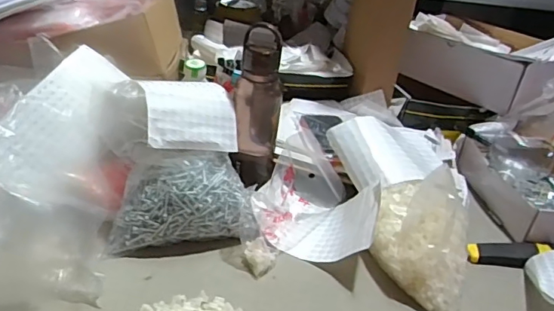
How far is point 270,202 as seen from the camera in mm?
643

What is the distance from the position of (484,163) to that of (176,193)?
1.687 feet

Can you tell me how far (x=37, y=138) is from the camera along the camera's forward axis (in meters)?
0.640

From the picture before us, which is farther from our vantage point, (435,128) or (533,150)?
(435,128)

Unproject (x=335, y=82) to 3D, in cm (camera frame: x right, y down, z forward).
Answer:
(11.4, -14.2, 95.1)

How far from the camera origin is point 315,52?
1010 mm

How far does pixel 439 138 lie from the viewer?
881mm

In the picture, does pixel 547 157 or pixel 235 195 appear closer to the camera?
pixel 235 195

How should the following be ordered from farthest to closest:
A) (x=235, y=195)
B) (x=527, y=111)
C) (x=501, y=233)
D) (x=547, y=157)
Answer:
(x=527, y=111)
(x=547, y=157)
(x=501, y=233)
(x=235, y=195)

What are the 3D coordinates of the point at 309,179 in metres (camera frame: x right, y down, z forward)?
(0.045, 0.034, 0.687)

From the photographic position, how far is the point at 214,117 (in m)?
0.621

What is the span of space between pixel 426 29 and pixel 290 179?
474 mm

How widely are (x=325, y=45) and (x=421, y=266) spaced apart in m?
0.715

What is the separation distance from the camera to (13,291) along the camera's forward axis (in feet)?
1.690

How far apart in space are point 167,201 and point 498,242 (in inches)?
18.44

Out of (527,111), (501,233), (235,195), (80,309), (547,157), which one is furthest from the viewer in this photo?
(527,111)

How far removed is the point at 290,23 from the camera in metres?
1.174

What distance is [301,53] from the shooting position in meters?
1.007

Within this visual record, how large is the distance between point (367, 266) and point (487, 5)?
70.1cm

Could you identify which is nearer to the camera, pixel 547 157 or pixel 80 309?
pixel 80 309

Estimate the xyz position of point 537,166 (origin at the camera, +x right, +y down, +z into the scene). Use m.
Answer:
(0.433, 0.019, 0.813)

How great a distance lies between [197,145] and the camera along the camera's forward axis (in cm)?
61.2

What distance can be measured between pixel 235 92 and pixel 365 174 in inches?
8.36
